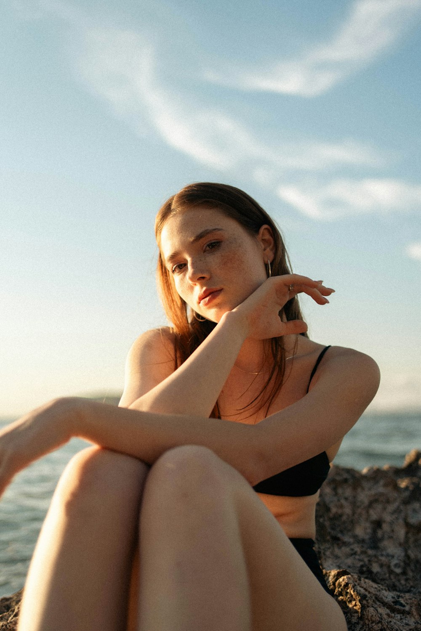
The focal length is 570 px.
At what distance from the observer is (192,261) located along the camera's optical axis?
3.11 m

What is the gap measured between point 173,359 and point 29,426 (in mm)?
1551

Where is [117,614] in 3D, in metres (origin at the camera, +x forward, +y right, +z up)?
(1.82, -0.30, -0.95)

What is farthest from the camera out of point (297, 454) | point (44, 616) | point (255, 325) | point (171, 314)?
point (171, 314)

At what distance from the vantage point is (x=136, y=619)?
170 cm

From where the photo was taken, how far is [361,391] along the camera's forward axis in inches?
103

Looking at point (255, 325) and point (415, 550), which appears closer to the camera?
point (255, 325)

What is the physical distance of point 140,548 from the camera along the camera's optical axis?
5.90 feet

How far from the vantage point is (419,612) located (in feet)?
9.33

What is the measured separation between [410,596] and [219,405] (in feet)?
4.66

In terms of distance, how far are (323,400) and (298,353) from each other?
84cm

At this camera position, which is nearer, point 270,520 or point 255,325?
point 270,520

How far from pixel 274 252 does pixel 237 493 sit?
203 cm

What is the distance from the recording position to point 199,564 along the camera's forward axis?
1.64 metres

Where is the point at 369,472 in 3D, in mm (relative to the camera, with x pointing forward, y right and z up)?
(4293, 1196, -1177)

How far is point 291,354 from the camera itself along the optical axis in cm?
338

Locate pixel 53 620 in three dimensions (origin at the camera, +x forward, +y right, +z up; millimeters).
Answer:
(1650, -454, -880)

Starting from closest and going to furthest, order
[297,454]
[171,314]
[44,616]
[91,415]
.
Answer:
1. [44,616]
2. [91,415]
3. [297,454]
4. [171,314]

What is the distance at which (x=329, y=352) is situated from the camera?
3.08 metres

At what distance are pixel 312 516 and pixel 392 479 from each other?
1.58m

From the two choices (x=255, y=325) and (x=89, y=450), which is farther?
(x=255, y=325)

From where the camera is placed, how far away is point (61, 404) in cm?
193

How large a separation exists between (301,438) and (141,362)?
1105 millimetres
